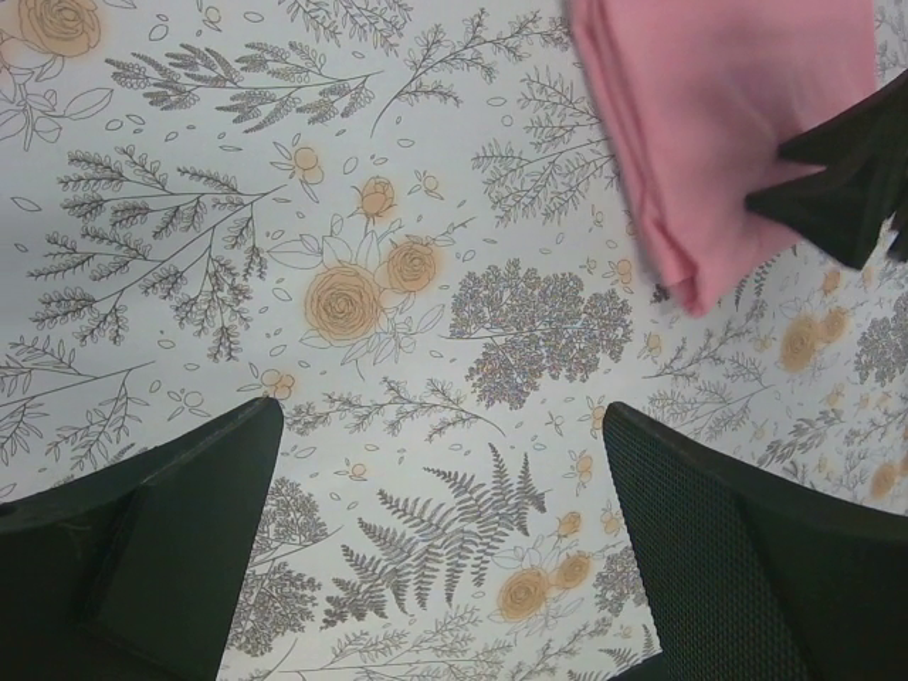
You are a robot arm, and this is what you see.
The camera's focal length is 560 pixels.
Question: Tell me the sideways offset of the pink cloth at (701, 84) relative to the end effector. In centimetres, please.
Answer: right 15.6cm

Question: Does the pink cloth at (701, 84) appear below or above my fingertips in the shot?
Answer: above

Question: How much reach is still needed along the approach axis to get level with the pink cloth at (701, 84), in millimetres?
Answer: ~254mm

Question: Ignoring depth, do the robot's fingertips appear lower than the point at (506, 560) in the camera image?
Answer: no

